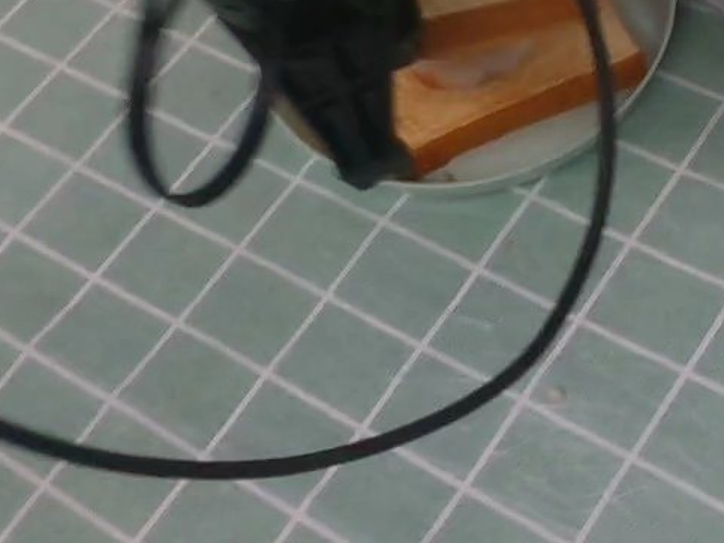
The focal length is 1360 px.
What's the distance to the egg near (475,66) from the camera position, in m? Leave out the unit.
0.561
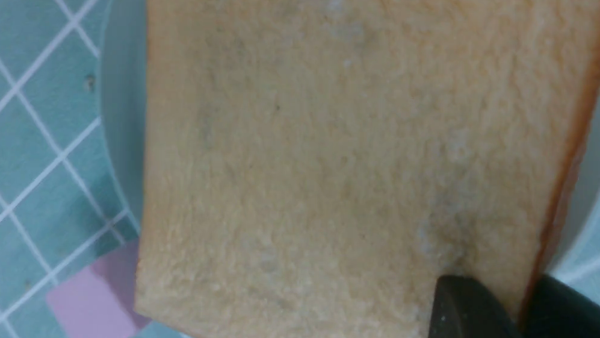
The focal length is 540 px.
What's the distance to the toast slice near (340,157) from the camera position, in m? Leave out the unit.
0.128
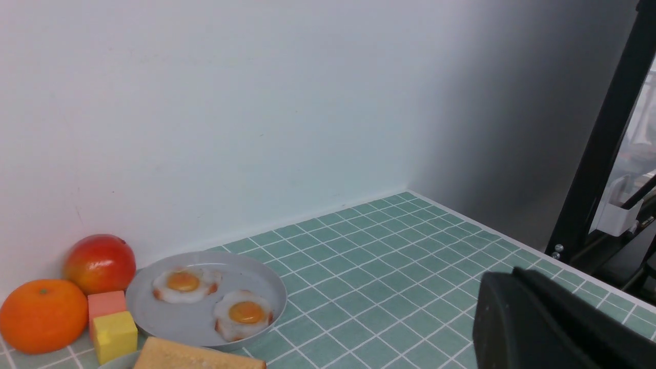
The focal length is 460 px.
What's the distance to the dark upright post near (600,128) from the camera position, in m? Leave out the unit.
0.836
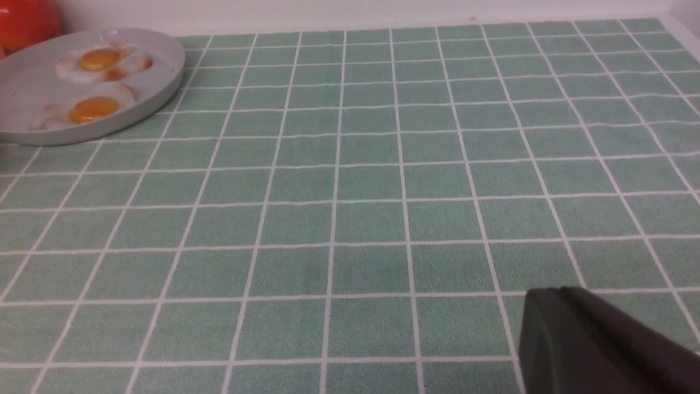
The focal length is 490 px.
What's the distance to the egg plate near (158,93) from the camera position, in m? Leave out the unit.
0.418
